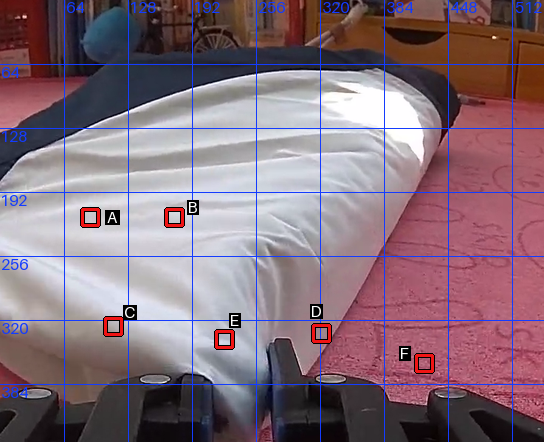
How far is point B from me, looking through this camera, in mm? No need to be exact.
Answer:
Around 184 millimeters
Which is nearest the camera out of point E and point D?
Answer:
Point E
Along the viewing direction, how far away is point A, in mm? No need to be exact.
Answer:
Around 191 millimeters
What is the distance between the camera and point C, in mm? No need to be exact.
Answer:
Around 131 millimeters
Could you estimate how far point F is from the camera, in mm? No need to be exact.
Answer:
Around 193 millimeters
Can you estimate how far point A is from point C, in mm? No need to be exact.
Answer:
Around 71 millimeters
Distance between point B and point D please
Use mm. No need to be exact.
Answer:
Around 63 millimeters
